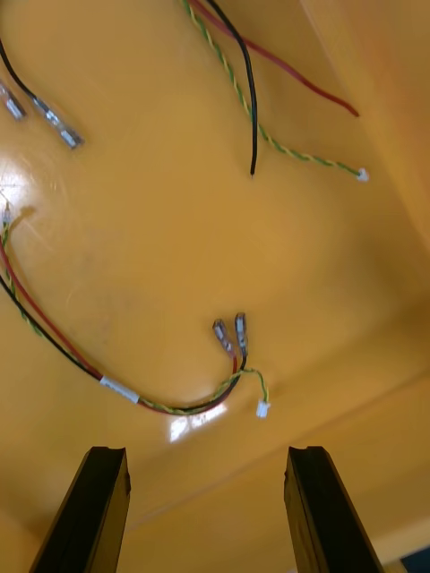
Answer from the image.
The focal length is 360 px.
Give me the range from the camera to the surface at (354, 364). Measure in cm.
19.1 centimeters
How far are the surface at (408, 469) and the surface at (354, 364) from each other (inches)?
2.1 inches
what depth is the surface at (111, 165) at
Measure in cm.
15.4 centimeters
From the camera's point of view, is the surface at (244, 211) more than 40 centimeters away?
no
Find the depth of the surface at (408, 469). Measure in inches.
6.5 inches
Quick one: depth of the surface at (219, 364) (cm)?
19.1 centimeters
